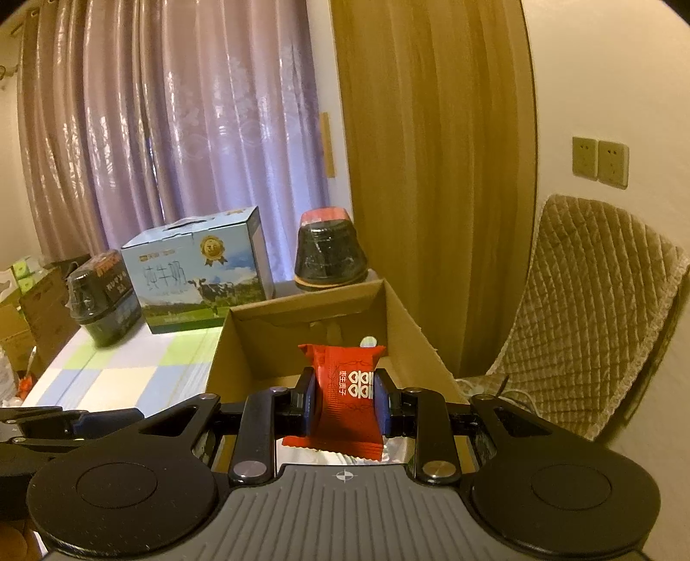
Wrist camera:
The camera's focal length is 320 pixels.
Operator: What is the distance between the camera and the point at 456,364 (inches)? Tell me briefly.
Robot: The camera sees the point at 456,364 at a depth of 38.1 inches.
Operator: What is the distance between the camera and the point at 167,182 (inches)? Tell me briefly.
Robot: The camera sees the point at 167,182 at a depth of 51.8 inches.
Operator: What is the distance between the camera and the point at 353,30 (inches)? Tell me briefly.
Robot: The camera sees the point at 353,30 at a depth of 20.3 inches.
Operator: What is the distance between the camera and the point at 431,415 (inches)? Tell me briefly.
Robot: The camera sees the point at 431,415 at a depth of 3.2 inches.
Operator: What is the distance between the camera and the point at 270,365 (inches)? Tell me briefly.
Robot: The camera sees the point at 270,365 at a depth of 17.8 inches.
